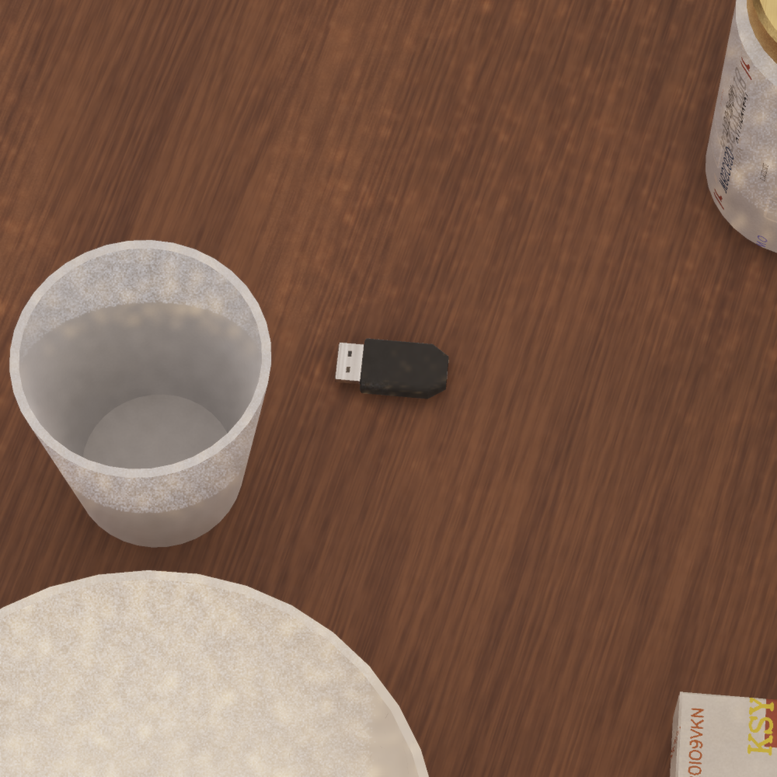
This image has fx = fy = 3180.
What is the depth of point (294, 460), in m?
1.102
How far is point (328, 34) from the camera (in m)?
1.172
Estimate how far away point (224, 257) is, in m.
1.134
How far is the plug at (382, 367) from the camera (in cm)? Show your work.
Physical span ~ 3.9 cm
Edge pixels: (337, 363), (446, 373)
Span in pixels = sqrt((446 - 337)**2 + (373 - 363)**2) = 109 px
Depth = focal length * physical span / span in pixels = 3180 * 3.9 / 109 = 113.8 cm
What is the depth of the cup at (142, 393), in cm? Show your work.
Physical span ~ 8.2 cm
Edge pixels: (49, 455), (262, 314)
Span in pixels = sqrt((262 - 49)**2 + (455 - 314)**2) = 255 px
Depth = focal length * physical span / span in pixels = 3180 * 8.2 / 255 = 102.3 cm
